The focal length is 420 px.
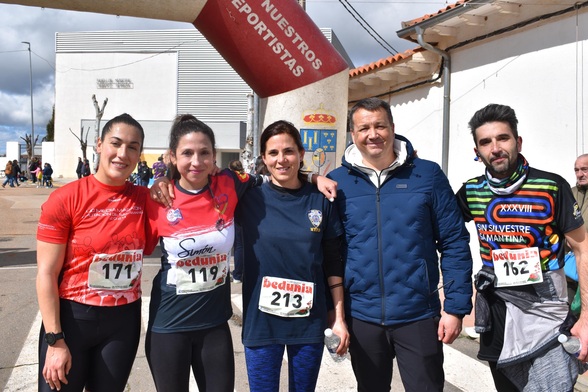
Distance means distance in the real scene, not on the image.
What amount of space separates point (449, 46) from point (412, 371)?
6.11m

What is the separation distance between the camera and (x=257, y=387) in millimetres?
2281

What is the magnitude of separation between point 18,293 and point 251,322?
4822mm

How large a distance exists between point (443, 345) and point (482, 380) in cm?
68

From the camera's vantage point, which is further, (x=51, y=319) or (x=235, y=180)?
(x=235, y=180)

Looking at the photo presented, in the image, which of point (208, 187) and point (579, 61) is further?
point (579, 61)

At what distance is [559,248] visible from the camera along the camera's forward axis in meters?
2.36

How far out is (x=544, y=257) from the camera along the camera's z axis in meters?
2.33

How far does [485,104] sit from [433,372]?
17.2 feet

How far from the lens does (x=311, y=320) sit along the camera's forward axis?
7.52 ft

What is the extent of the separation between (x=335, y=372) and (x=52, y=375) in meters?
2.41

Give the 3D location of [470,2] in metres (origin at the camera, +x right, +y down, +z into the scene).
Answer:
(2.44, -2.67, 5.80)

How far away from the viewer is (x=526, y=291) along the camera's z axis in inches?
93.2

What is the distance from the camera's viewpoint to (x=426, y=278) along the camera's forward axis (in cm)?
230

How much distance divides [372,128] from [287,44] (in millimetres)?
2726

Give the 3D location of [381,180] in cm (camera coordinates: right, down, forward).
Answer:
(50, -9, 243)

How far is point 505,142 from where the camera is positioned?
2412 mm

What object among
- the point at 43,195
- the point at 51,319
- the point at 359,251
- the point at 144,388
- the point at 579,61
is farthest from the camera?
the point at 43,195

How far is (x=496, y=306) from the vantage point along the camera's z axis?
247cm

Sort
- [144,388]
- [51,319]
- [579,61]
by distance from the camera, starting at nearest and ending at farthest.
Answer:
[51,319] → [144,388] → [579,61]

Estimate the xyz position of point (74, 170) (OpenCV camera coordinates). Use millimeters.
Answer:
(-18196, -2089, 34906)

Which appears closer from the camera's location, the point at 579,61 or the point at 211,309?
the point at 211,309

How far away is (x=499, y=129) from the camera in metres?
2.42
